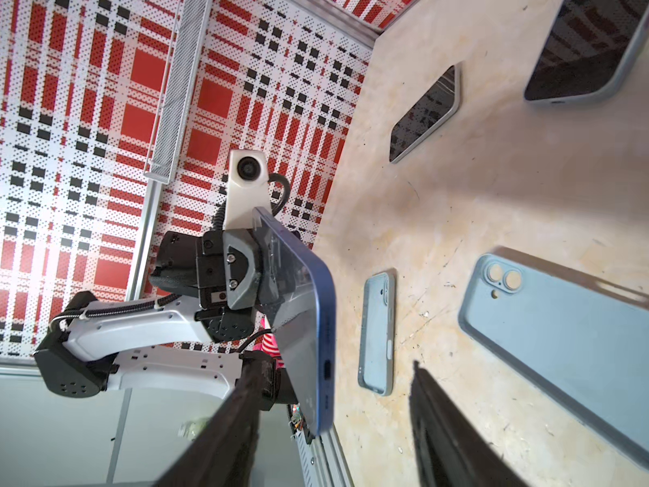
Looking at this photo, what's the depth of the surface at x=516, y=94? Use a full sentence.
The camera is separated from the surface at x=516, y=94 by 0.261 m.
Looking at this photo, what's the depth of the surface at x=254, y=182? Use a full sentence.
The camera is separated from the surface at x=254, y=182 by 0.265 m.
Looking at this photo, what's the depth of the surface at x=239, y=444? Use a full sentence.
The camera is separated from the surface at x=239, y=444 by 0.078 m.
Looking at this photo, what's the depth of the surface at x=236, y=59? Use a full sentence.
The camera is separated from the surface at x=236, y=59 by 0.675 m.
